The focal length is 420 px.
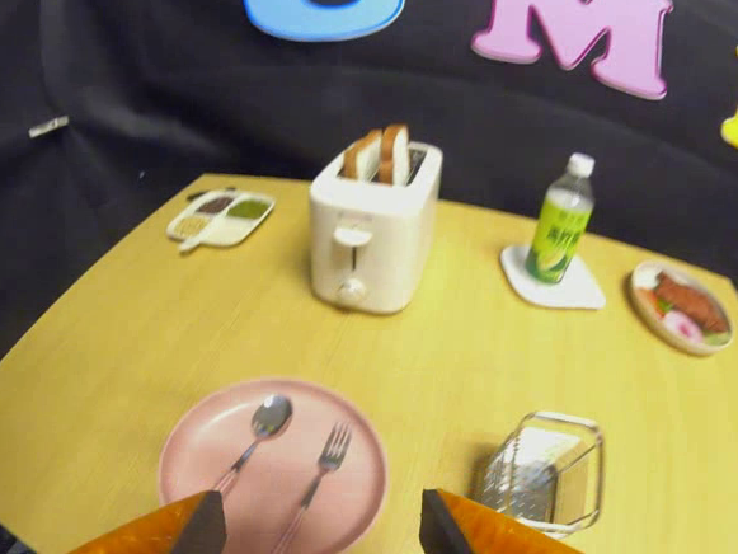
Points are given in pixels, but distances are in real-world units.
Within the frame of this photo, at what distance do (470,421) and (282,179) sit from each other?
0.71 metres

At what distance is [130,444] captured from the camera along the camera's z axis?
1.075 feet

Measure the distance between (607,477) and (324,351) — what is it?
34.1 cm

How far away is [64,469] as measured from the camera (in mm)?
289

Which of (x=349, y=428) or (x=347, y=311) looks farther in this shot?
(x=347, y=311)

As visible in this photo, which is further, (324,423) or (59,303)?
(59,303)

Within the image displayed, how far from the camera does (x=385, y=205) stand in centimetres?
41.5

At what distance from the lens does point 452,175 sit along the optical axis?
79.4 centimetres

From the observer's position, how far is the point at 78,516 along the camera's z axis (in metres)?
0.25

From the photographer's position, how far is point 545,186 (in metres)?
0.76

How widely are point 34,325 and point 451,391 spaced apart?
0.57 meters

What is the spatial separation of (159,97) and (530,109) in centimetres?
76.4

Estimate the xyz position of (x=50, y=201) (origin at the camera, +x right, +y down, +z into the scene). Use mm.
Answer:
(-738, -243, 763)

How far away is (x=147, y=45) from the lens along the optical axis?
26.78 inches

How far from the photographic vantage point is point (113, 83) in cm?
73.9

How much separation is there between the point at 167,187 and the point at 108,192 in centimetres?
15.5

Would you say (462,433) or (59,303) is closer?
(462,433)

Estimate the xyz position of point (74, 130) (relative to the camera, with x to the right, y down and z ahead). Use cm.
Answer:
(-67.9, -44.1, 75.6)

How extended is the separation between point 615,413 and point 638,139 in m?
0.59

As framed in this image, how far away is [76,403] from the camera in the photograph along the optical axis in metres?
0.36

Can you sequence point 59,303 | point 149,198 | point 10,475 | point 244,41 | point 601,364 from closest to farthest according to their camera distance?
point 10,475, point 601,364, point 59,303, point 244,41, point 149,198

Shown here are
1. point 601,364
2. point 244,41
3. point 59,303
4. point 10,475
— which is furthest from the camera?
point 244,41

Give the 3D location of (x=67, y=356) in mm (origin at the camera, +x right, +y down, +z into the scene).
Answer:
(-378, 101, 417)
